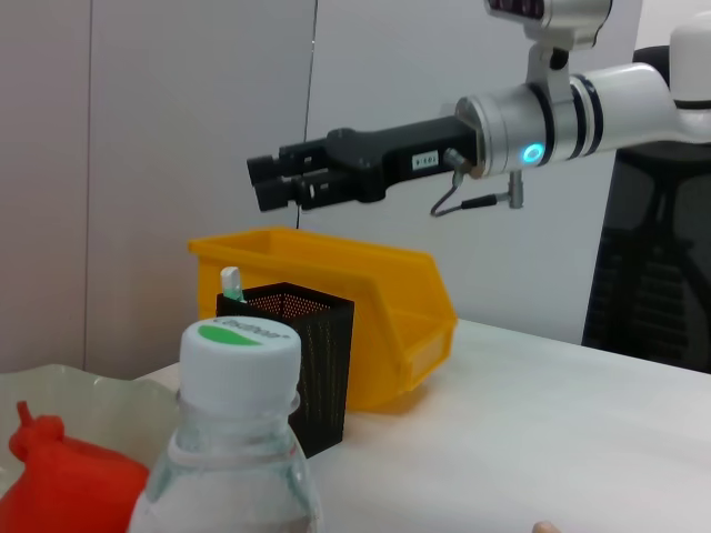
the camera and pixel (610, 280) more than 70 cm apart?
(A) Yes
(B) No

(A) Yes

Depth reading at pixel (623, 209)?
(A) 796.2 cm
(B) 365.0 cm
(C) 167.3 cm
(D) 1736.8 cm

(C) 167.3 cm

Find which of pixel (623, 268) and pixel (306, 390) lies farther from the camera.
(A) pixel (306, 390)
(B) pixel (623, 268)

(B) pixel (623, 268)

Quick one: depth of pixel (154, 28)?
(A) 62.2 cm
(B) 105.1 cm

(A) 62.2 cm

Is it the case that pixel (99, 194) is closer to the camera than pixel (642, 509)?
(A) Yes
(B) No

(B) No

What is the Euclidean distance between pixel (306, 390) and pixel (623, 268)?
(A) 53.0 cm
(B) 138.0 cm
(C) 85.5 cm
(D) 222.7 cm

(B) 138.0 cm

